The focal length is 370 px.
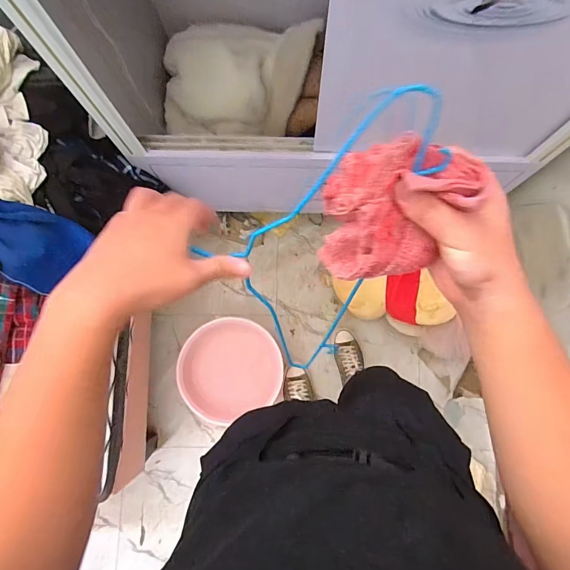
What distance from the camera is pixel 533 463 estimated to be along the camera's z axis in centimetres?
30.2

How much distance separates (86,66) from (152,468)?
4.119 ft

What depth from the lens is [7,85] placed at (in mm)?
870

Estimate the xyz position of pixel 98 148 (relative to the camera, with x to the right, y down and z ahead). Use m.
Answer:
(-0.495, -0.363, 0.992)

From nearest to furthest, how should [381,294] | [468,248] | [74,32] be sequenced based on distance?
[468,248] < [74,32] < [381,294]

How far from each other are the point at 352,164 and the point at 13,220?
2.710ft

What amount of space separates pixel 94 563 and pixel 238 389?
29.28 inches

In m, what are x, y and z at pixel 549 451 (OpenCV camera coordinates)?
(0.210, 0.132, 0.296)

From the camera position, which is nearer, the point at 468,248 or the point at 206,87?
the point at 468,248

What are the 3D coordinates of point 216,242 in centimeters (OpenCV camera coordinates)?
(-26.1, -16.2, 141.8)

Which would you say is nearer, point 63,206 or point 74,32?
point 74,32

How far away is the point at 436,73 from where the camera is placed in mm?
1072

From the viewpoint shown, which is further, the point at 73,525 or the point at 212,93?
the point at 212,93

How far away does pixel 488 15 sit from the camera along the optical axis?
1.927ft

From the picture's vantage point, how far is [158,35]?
1187 millimetres

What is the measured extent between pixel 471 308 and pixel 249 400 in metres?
1.101

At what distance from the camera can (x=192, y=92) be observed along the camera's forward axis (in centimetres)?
112.1

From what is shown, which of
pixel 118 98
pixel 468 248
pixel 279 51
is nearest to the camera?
pixel 468 248

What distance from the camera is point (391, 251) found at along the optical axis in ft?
1.025

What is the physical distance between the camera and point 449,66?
1038mm

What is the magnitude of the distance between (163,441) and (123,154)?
0.995 metres

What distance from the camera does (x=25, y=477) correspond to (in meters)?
0.279

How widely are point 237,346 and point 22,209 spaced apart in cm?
75.3
